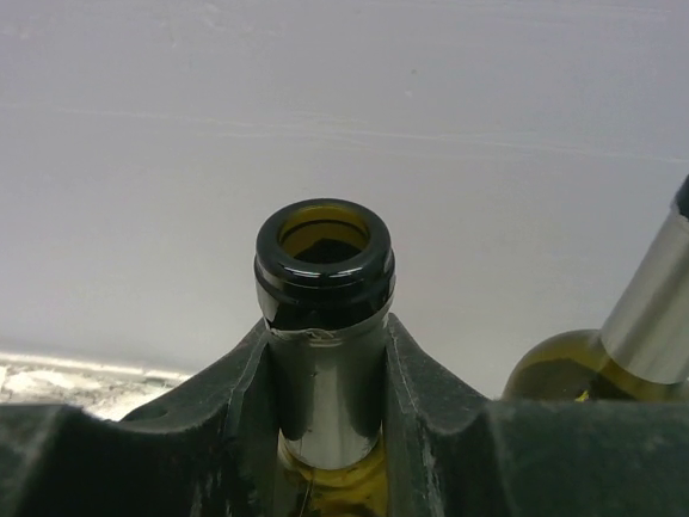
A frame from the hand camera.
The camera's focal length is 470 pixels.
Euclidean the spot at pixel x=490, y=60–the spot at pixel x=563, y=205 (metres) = 0.10
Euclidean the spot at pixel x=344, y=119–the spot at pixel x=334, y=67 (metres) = 0.03
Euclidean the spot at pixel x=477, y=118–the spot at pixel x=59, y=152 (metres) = 0.25
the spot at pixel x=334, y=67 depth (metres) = 0.23
